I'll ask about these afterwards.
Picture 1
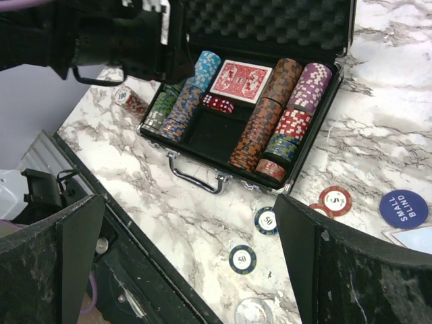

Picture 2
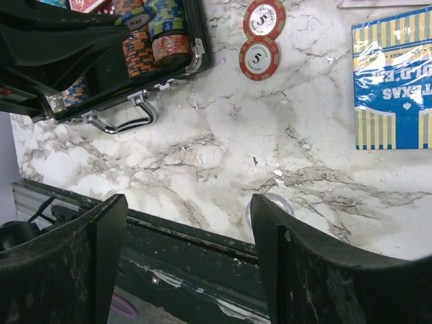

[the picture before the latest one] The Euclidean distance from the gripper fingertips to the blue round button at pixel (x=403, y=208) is 0.314 m.
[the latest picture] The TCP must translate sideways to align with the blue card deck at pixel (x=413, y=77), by 0.146 m right.
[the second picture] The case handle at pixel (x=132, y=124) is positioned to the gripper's left.
